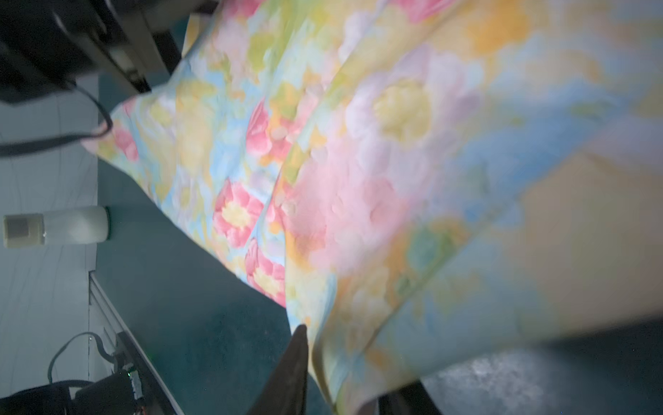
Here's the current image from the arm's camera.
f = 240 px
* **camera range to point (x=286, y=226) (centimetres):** 12.9
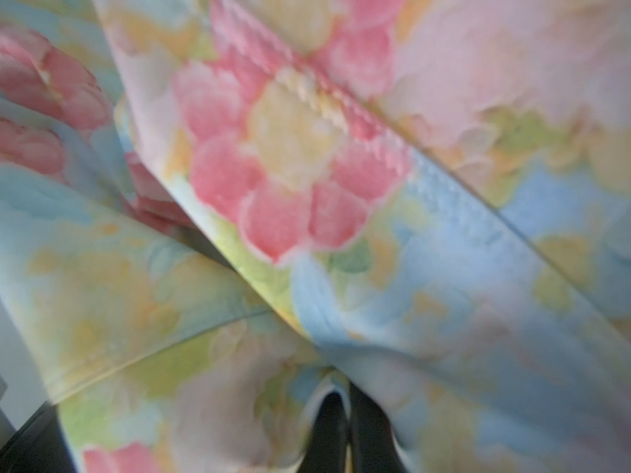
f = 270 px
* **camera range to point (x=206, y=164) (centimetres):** 5.9
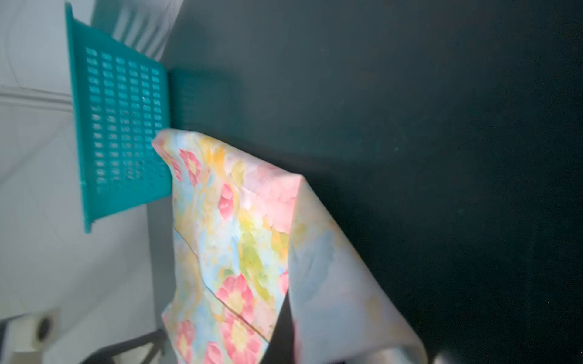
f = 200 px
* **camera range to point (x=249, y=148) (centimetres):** 17.2
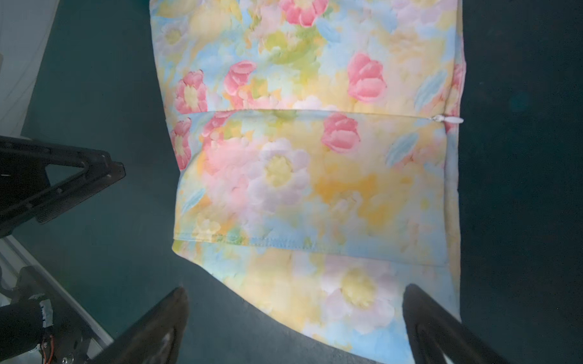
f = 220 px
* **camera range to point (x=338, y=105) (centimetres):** 17.7
